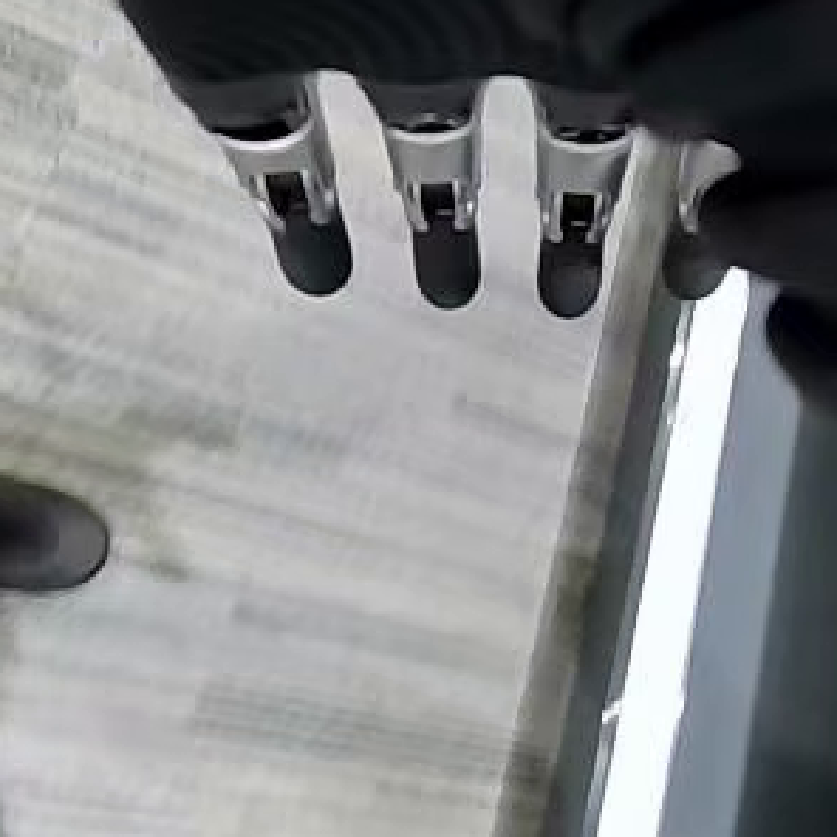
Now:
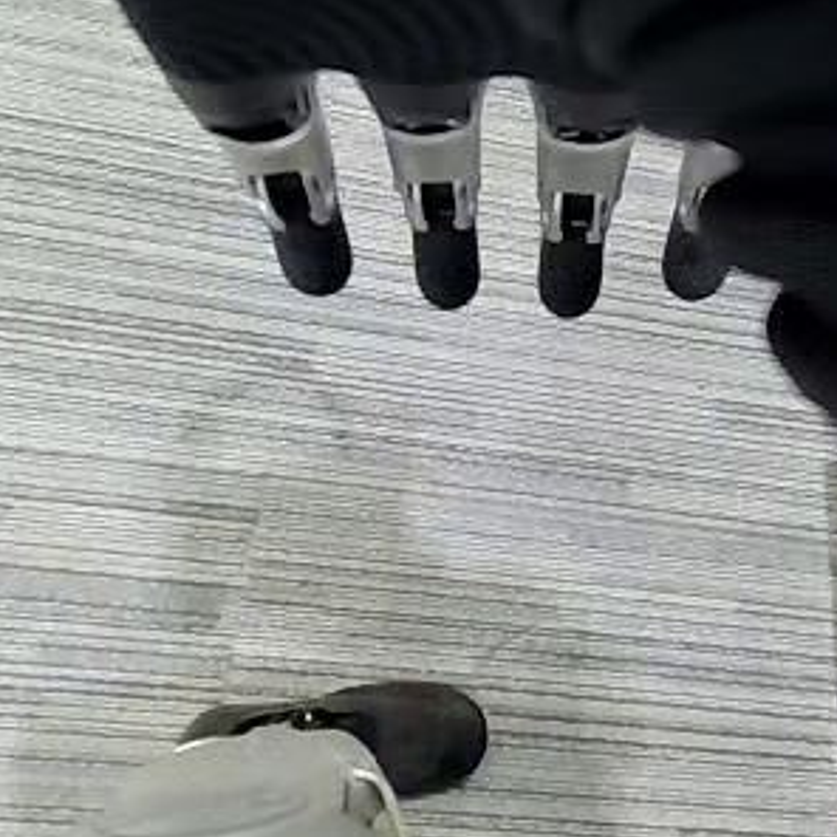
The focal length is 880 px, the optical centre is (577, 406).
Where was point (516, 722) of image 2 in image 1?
hidden
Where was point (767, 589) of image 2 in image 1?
hidden
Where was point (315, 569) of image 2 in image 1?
hidden
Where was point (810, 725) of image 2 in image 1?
hidden
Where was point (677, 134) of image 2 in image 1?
on the gripper
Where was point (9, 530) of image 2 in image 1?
out of view
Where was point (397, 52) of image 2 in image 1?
on the gripper
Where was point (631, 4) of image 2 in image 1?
on the gripper
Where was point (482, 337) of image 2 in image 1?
out of view
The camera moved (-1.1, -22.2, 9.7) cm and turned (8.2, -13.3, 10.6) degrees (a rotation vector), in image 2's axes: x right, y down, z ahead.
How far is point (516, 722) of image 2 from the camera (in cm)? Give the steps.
Same point in image 1: hidden, so can't triangulate
Depth by eye ≈ 55.1 cm
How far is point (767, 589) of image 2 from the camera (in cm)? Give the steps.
Same point in image 1: hidden, so can't triangulate
Depth by eye ≈ 61.1 cm
